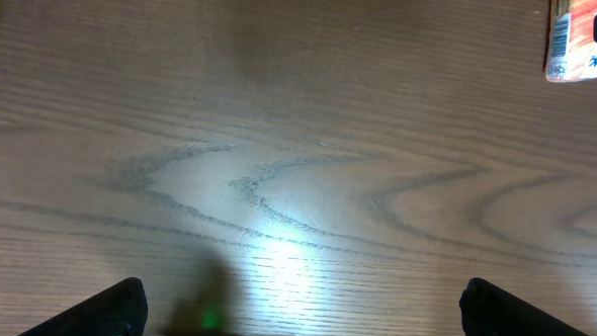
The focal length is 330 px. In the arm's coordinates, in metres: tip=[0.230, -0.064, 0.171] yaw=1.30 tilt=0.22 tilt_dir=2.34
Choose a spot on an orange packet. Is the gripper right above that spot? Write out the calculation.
Orange packet: pixel (580, 60)
Spot straight below the gripper: (274, 166)
Offset right in the picture ≈ 0.228 m
Offset up in the picture ≈ 0.084 m
Picture right, in the arm's axes = (cos(yaw), sin(yaw)) = (cos(1.30), sin(1.30)) = (0.267, 0.964)
Picture up, in the arm's axes = (-sin(yaw), cos(yaw)) = (-0.964, 0.267)
Move = offset right · picture right + offset up · picture up = 0.228 · (0.267, 0.964) + 0.084 · (-0.964, 0.267) = (-0.020, 0.242) m
New position = tip + move = (0.230, -0.064) + (-0.020, 0.242) = (0.210, 0.178) m
Distance to move = √((-0.020)² + 0.242²) = 0.243 m
Lined up (within 0.02 m)? 0.243 ≥ 0.02, so no
